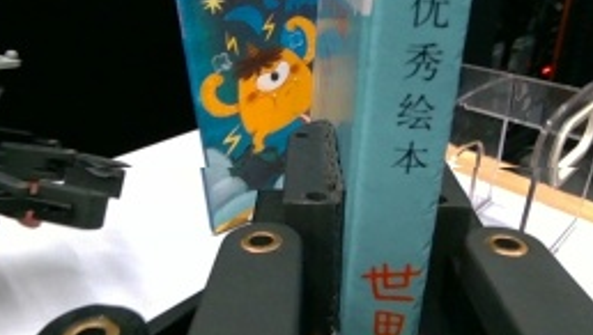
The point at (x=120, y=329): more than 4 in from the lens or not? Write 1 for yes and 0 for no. 0
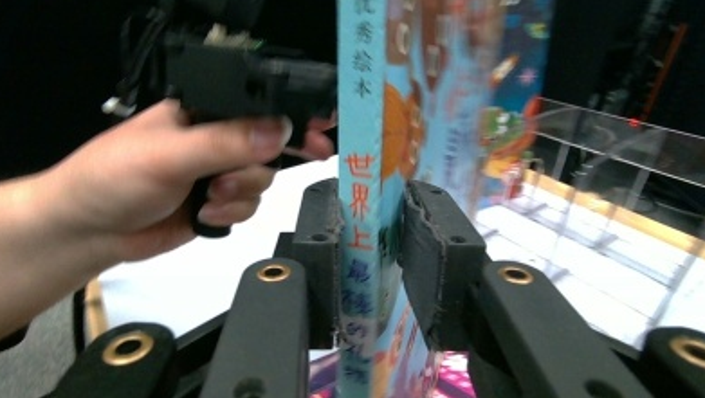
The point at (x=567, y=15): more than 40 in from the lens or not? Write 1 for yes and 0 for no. 1
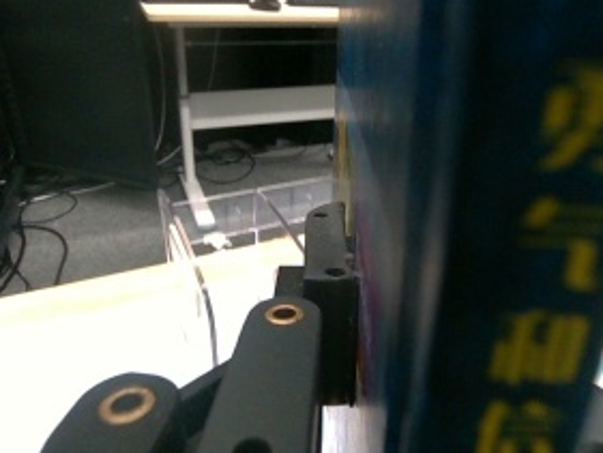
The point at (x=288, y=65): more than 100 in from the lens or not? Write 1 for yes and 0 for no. 0
